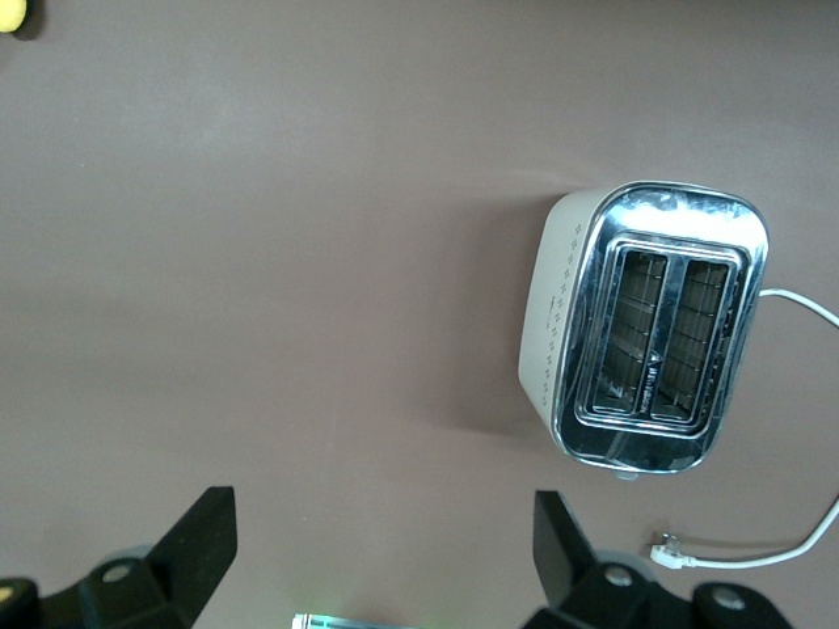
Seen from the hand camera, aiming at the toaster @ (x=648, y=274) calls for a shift up.
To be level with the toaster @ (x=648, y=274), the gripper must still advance 28 cm.
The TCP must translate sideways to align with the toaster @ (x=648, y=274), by 21 cm right.
